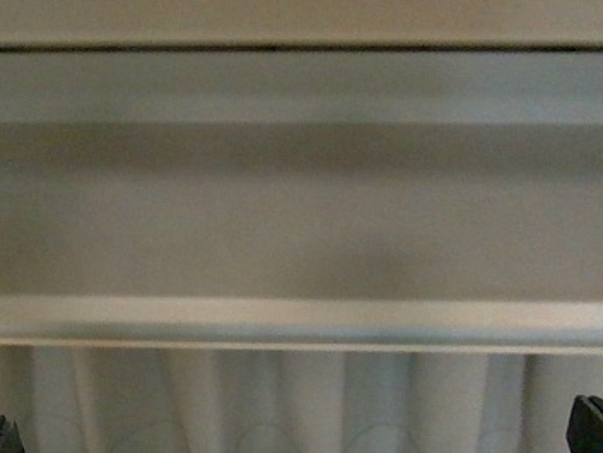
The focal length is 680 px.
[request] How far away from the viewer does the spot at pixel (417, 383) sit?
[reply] The camera is separated from the spot at pixel (417, 383) by 76.6 cm.
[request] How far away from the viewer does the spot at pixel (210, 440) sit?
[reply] The camera is separated from the spot at pixel (210, 440) by 75.3 cm.
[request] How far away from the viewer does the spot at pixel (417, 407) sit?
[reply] The camera is separated from the spot at pixel (417, 407) by 77.4 cm.
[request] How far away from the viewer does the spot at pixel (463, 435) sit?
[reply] The camera is separated from the spot at pixel (463, 435) by 75.9 cm.
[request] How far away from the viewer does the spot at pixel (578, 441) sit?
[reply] The camera is separated from the spot at pixel (578, 441) by 10.2 cm.
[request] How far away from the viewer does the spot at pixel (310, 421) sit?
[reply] The camera is separated from the spot at pixel (310, 421) by 75.9 cm.
